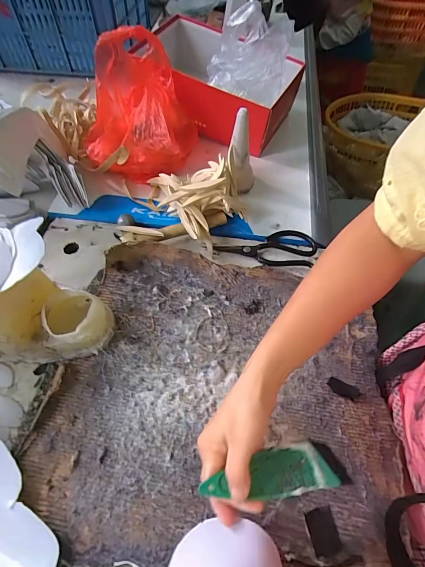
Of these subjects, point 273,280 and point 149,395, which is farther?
point 273,280

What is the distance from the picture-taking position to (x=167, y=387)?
1.353 ft

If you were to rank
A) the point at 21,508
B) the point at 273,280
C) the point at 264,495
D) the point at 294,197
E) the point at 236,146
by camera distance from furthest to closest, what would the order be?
the point at 294,197
the point at 236,146
the point at 273,280
the point at 21,508
the point at 264,495

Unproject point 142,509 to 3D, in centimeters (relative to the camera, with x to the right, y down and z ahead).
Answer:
(-7.2, 23.3, 34.1)

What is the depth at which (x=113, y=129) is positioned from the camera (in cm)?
62.5

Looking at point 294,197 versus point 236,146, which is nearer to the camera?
point 236,146

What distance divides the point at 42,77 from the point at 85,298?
825 mm

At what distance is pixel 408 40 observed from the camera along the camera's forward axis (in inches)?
76.95

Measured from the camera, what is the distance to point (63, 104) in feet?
2.24

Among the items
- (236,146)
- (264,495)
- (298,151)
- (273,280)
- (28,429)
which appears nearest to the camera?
(264,495)

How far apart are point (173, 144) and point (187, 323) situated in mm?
357

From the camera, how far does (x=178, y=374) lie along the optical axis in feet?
1.39

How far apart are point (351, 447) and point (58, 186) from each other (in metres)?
0.58

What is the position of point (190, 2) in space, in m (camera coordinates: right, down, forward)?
(-0.071, -0.915, 1.079)

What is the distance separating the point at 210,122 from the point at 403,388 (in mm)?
599

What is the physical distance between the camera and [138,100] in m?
0.62

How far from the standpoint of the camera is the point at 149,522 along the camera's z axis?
33.6cm

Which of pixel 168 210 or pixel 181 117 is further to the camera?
pixel 181 117

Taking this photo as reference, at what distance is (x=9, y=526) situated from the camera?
32.5 cm

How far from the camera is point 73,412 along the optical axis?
39.5 centimetres

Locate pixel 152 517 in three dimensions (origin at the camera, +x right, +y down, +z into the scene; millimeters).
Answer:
(-61, 239, 338)

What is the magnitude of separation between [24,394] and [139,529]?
0.22 m

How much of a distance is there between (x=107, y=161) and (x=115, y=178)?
4.7cm
